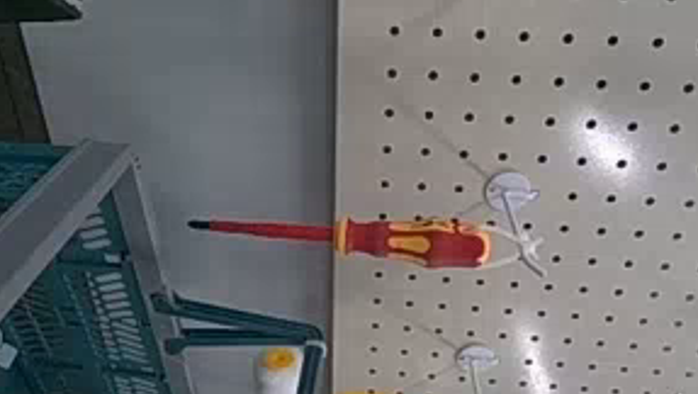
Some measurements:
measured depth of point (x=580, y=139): 15 in
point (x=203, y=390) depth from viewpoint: 23 in
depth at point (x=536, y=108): 15 in
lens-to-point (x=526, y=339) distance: 19 in
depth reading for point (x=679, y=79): 14 in
